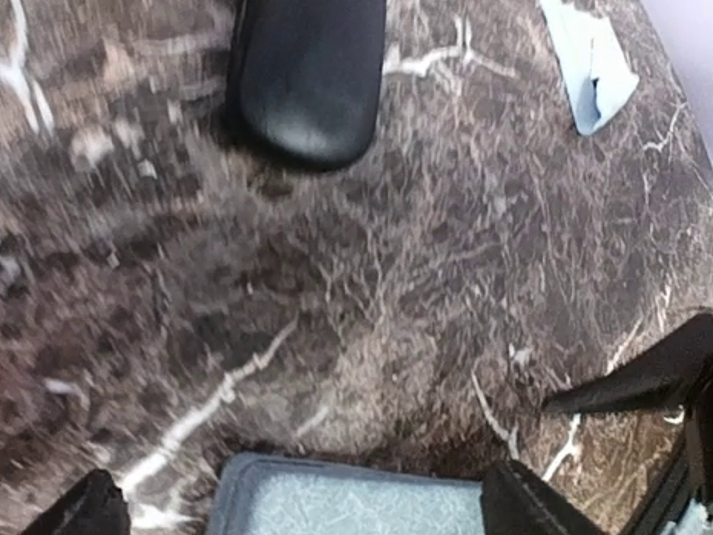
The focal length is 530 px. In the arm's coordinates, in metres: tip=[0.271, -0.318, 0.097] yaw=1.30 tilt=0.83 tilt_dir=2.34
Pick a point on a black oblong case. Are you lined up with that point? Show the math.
Black oblong case: at (310, 32)
Spot straight below the gripper: (182, 439)
Offset right in the picture ≈ 0.032 m
Offset up in the picture ≈ 0.144 m
Picture right, in the arm's axes = (cos(yaw), sin(yaw)) = (cos(1.30), sin(1.30)) = (0.267, 0.964)
Picture up, in the arm's axes = (-sin(yaw), cos(yaw)) = (-0.964, 0.267)
Move = offset right × picture right + offset up × picture up = 0.032 × (0.267, 0.964) + 0.144 × (-0.964, 0.267) = (-0.130, 0.069) m
Target = tip + move = (0.271, -0.318) + (-0.130, 0.069) = (0.141, -0.249) m
Distance to move = √((-0.130)² + 0.069²) = 0.147 m
Lined up (within 0.02 m)? 0.147 ≥ 0.02, so no
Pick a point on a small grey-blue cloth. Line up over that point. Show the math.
Small grey-blue cloth: at (293, 521)
Spot straight below the gripper: (182, 439)
Offset right in the picture ≈ 0.025 m
Offset up in the picture ≈ -0.023 m
Picture right, in the arm's axes = (cos(yaw), sin(yaw)) = (cos(1.30), sin(1.30)) = (0.267, 0.964)
Picture up, in the arm's axes = (-sin(yaw), cos(yaw)) = (-0.964, 0.267)
Move = offset right × picture right + offset up × picture up = 0.025 × (0.267, 0.964) + (-0.023) × (-0.964, 0.267) = (0.029, 0.018) m
Target = tip + move = (0.271, -0.318) + (0.029, 0.018) = (0.300, -0.300) m
Distance to move = √(0.029² + 0.018²) = 0.034 m
Lined up before moving (within 0.02 m)? 0.034 ≥ 0.02, so no
